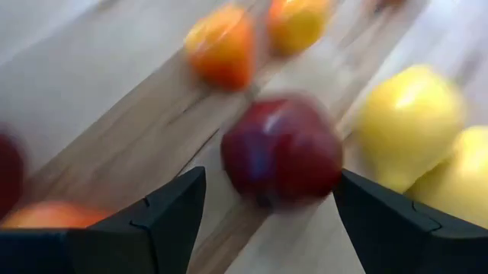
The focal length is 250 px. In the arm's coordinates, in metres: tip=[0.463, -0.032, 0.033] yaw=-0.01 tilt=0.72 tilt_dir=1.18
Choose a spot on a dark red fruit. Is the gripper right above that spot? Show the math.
Dark red fruit: pixel (281, 151)
Where the gripper would land: (268, 182)
Error right in the picture ≈ -0.003 m
Error up in the picture ≈ 0.009 m
Picture right, in the arm's axes = (cos(yaw), sin(yaw)) = (cos(-0.01), sin(-0.01)) = (1.000, -0.010)
Picture up, in the arm's axes = (-sin(yaw), cos(yaw)) = (0.010, 1.000)
Move = error right * picture right + error up * picture up = -0.003 * (1.000, -0.010) + 0.009 * (0.010, 1.000) = (-0.003, 0.009) m
Target = tip + move = (0.463, -0.032) + (-0.003, 0.009) = (0.460, -0.023) m
Distance to move = sqrt((-0.003)^2 + 0.009^2) = 0.009 m
Lined up (within 0.02 m)? 0.009 < 0.02, so yes
